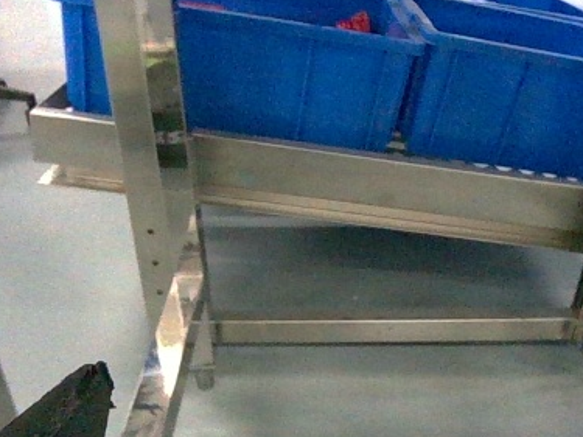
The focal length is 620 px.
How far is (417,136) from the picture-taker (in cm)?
88.7

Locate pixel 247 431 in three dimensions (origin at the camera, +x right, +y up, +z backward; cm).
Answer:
(-5.8, -28.8, -82.7)

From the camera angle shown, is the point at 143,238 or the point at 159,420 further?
the point at 143,238

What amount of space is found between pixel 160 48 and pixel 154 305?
0.394m

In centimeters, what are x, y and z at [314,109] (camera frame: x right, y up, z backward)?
(3.3, 15.0, -86.3)

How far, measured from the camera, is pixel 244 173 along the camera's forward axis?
2.818 feet

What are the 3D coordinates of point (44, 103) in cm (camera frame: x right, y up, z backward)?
(-33.2, 15.5, -84.5)

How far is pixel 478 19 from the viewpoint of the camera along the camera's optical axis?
1128 millimetres

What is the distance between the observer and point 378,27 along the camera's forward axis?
1088 millimetres

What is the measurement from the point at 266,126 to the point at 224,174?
0.090 metres

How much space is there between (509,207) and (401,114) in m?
0.206

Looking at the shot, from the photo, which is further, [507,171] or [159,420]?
[507,171]

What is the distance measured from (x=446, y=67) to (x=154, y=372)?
0.538 metres

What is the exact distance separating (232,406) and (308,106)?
0.433 meters

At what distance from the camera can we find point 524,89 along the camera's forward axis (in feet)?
2.796

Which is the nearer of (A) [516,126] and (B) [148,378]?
(B) [148,378]

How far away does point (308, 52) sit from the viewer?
0.819 m

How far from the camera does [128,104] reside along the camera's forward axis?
29.33 inches

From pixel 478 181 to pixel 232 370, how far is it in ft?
1.491

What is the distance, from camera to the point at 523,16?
3.678 feet

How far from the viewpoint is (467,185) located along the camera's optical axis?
2.842ft
